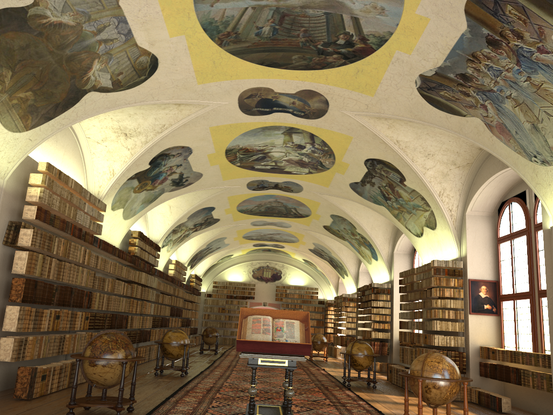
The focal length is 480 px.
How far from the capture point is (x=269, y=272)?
39327mm

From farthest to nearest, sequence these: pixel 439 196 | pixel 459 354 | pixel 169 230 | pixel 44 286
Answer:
pixel 169 230 > pixel 439 196 > pixel 459 354 > pixel 44 286

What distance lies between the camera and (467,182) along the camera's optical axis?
13.9m

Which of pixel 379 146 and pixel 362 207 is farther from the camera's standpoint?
pixel 362 207

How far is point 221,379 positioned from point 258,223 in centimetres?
1455

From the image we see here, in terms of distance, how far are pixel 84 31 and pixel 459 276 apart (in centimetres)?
1133

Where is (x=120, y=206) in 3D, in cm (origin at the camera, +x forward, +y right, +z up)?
(1564, -509, 36)

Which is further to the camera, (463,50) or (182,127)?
(182,127)

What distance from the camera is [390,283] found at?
72.1ft

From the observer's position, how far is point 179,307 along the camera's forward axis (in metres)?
30.8

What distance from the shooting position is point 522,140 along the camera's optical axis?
31.4ft

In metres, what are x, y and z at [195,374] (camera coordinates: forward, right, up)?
(15.51, -2.62, -5.09)

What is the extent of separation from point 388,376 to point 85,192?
38.1 ft

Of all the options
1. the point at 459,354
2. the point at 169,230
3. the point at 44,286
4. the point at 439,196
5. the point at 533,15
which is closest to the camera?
the point at 533,15

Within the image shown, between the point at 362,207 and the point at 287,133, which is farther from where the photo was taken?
the point at 362,207

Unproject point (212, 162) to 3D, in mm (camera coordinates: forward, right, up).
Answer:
(16869, -2255, 1907)

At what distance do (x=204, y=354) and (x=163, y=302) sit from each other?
3776 millimetres

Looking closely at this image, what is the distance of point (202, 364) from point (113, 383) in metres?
11.2

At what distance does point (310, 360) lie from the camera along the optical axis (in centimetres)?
2513

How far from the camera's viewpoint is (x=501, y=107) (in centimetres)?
938

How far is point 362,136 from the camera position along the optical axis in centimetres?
1376

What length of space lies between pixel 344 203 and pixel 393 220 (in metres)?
3.06

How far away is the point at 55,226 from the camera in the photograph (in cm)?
1076
